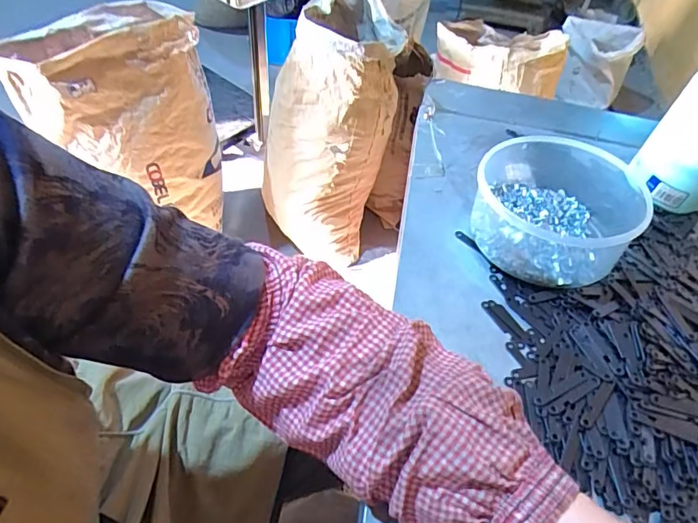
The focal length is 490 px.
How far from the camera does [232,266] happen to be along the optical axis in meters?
0.312

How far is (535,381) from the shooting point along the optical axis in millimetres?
392

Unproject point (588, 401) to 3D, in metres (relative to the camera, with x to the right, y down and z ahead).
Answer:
(0.184, 0.107, 0.378)

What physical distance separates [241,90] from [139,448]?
150.5 cm

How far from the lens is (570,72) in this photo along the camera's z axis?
1.991 metres

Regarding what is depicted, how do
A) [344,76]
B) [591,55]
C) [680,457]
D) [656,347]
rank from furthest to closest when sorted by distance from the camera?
[591,55] → [344,76] → [656,347] → [680,457]

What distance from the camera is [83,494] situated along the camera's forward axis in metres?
0.280

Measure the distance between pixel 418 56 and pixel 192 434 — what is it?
1192 millimetres

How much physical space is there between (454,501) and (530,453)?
0.167ft

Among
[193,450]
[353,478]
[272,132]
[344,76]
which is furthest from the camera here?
[272,132]

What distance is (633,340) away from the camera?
0.409m

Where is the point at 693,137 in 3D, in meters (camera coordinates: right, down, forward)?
(0.343, -0.123, 0.490)

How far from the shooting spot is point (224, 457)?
0.506 m

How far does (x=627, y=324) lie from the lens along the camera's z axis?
418mm

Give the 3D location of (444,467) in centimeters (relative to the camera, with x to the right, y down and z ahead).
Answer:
(5.2, 11.3, 26.9)

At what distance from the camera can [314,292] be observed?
0.332 metres

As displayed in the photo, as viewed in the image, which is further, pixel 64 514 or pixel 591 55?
pixel 591 55

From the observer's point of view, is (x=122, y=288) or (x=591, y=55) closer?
(x=122, y=288)

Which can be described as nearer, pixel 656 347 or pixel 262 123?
pixel 656 347

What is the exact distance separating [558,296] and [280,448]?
319 mm

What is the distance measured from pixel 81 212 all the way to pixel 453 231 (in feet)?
1.127

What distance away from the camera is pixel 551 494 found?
0.267 m

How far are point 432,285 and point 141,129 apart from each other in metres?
0.836
